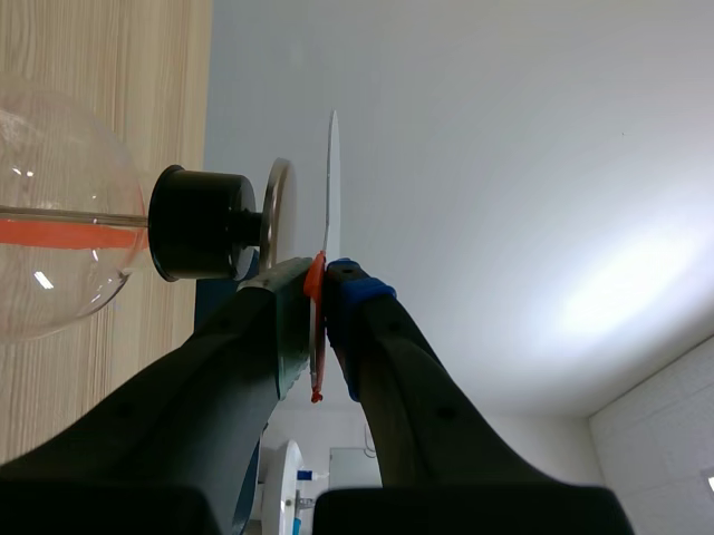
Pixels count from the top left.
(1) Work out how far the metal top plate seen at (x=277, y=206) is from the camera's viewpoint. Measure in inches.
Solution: 5.2
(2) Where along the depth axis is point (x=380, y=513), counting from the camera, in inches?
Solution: 1.6
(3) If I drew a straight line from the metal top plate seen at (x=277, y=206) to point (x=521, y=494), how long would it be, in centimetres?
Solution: 10.7
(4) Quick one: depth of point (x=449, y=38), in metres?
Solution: 0.857
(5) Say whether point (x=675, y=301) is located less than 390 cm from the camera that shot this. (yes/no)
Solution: yes
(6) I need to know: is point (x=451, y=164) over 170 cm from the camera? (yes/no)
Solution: no
